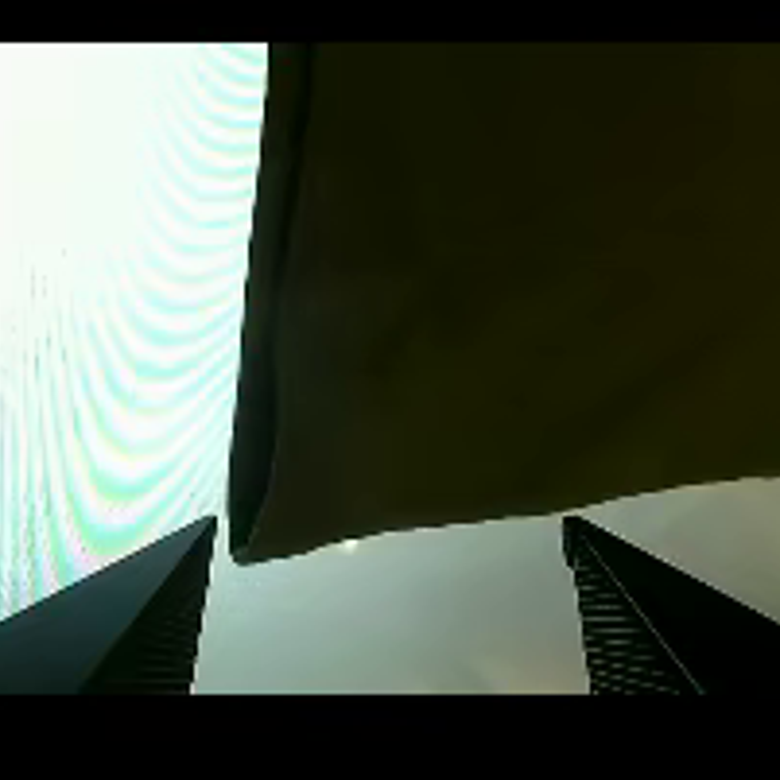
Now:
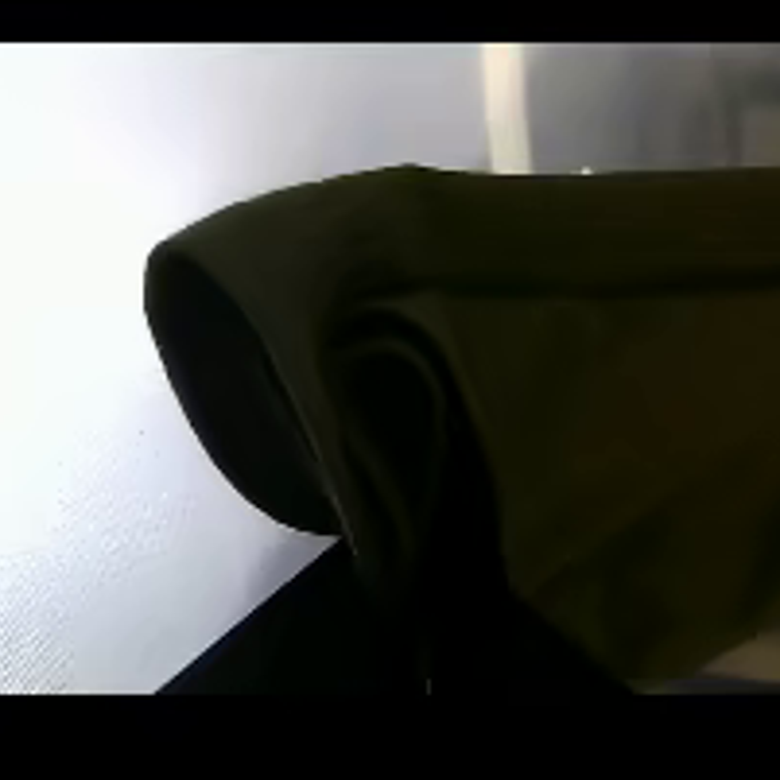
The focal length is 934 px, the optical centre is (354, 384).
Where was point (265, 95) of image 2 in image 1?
out of view
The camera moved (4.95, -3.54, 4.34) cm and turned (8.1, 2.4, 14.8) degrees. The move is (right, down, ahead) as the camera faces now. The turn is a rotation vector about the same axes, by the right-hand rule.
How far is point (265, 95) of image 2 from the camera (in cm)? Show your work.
In image 1: out of view, so can't triangulate
Depth by eye ≈ 17.3 cm
